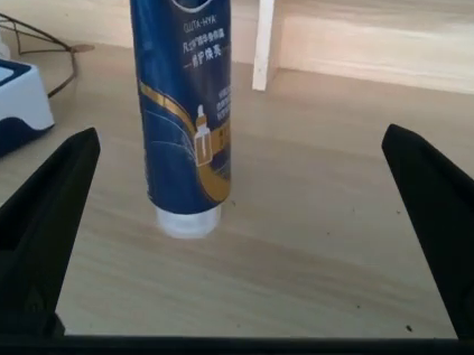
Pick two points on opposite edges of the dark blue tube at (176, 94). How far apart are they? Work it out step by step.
Actual size ≈ 5.2 cm
Edges: (139, 95), (229, 94)
Apparent size = √((229 - 139)² + (95 - 94)²) = 90 px
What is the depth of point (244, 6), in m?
0.512
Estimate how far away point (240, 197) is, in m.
0.297
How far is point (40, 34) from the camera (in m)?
0.674
